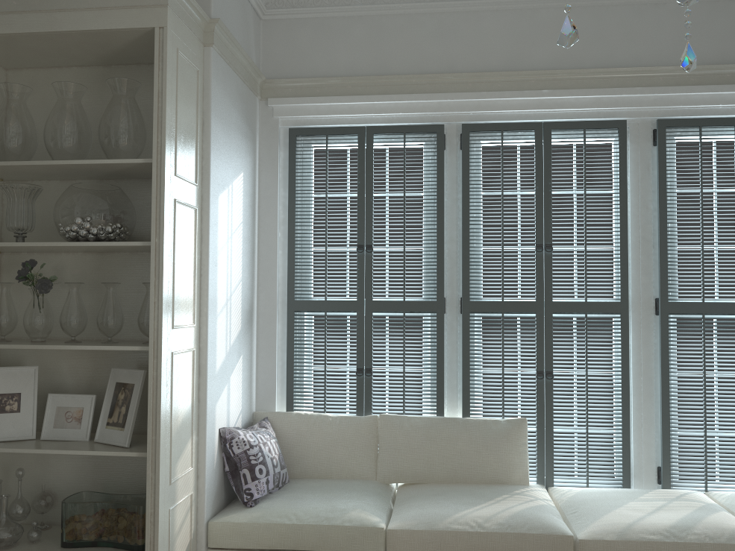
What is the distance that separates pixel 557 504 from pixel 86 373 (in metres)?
2.28

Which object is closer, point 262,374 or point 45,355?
point 45,355

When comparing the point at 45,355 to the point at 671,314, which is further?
the point at 671,314

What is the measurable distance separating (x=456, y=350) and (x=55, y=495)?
206 centimetres

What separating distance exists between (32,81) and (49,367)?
130 centimetres

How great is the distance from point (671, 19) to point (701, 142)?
2.23ft

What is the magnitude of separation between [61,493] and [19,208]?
126 centimetres

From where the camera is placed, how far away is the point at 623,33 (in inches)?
139

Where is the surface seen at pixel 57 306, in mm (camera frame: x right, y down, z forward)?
(-1386, 140, 2958)

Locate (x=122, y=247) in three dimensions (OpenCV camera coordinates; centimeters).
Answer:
(-99, -11, 266)

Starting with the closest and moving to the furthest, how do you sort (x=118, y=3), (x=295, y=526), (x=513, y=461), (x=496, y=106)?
(x=118, y=3)
(x=295, y=526)
(x=513, y=461)
(x=496, y=106)

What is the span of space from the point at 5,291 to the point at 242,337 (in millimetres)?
1103

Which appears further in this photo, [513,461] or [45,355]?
[513,461]

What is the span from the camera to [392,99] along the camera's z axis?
11.9 feet

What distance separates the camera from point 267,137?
3.73m

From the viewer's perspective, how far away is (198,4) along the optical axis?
9.04 ft

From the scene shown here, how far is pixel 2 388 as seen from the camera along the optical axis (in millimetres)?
2772

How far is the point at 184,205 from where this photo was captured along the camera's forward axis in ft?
8.94

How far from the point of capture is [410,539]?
110 inches

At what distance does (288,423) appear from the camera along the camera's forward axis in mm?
3544

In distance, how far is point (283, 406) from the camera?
3.69 metres

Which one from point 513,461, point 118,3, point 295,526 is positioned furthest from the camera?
point 513,461

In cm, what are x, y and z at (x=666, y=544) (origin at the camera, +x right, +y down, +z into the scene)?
(120, 108, 266)
